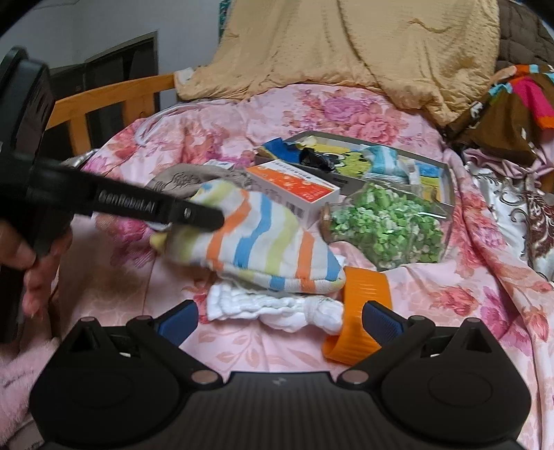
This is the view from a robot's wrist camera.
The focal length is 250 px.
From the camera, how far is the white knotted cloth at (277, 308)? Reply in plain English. Its depth is about 16.9 cm.
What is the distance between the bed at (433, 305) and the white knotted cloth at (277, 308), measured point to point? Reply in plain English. Estimated: 15.9 cm.
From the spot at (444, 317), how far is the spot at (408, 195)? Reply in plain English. Around 17.2 cm, point to point.
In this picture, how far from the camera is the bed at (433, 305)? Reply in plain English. I'd estimate 21.4 cm.
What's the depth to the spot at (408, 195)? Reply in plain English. That's 30.8 cm.
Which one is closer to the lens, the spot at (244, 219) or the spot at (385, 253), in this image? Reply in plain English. The spot at (244, 219) sits closer.
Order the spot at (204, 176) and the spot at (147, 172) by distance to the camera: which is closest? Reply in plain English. Pretty sure it's the spot at (204, 176).
